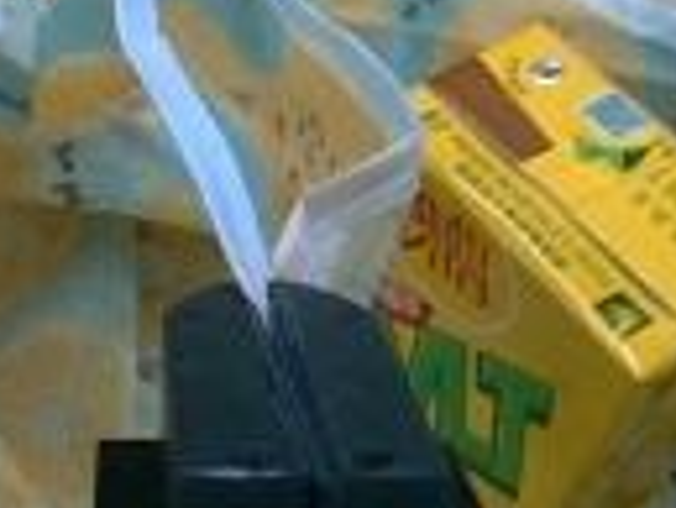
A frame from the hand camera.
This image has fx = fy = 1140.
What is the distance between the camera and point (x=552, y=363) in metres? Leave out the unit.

0.187

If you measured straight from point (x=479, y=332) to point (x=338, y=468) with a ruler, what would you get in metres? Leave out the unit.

0.122

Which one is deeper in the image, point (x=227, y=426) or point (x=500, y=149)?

point (x=500, y=149)

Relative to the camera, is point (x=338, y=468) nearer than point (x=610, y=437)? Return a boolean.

True

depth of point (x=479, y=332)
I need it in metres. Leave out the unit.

0.199

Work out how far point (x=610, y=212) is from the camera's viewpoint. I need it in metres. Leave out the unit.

0.186

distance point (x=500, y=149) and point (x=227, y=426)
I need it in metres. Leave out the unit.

0.115

